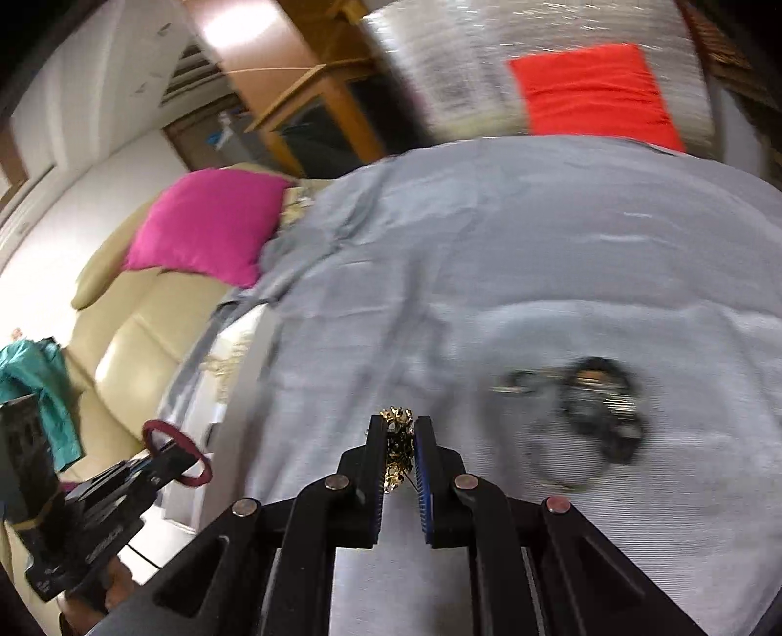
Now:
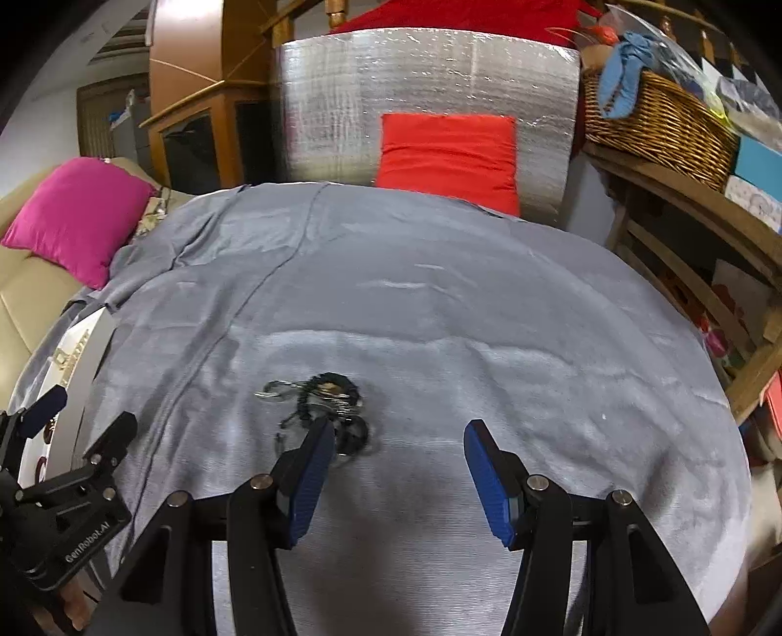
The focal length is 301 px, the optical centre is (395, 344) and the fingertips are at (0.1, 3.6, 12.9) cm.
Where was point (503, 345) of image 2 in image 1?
[744, 309]
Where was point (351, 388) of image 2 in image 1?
[619, 374]
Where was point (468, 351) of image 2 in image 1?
[720, 317]
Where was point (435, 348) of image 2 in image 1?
[688, 316]
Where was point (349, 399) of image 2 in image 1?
[622, 390]
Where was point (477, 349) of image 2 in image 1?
[726, 314]
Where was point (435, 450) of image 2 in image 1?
[721, 452]
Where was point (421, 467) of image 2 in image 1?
[712, 477]
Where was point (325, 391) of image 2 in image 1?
[588, 381]
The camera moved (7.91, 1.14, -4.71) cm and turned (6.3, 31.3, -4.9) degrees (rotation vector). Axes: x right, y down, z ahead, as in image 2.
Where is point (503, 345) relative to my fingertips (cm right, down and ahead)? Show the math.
In image 1: (744, 309)
Lens distortion: too large to triangulate
Depth by eye ≈ 30.3 cm
Right of the camera ≈ 11.4 cm
Down from the camera ≈ 0.1 cm
Offset = (right, down, depth) - fingertips = (11.4, 0.1, 30.3) - (0.1, 3.6, 12.9) = (11.3, -3.5, 17.4) cm
Between the fingers? no
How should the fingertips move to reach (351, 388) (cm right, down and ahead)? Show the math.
In image 1: (619, 374)
Lens distortion: too large to triangulate
Depth by eye ≈ 24.6 cm
Right of the camera = (x - centre x) * depth / focal length = (351 - 395) * 24.6 / 301 = -3.6 cm
Down from the camera = (y - centre y) * depth / focal length = (388 - 344) * 24.6 / 301 = 3.6 cm
Offset = (right, down, depth) - fingertips = (-3.6, 3.6, 24.6) - (0.1, 3.6, 12.9) = (-3.7, 0.0, 11.7) cm
Between the fingers? no
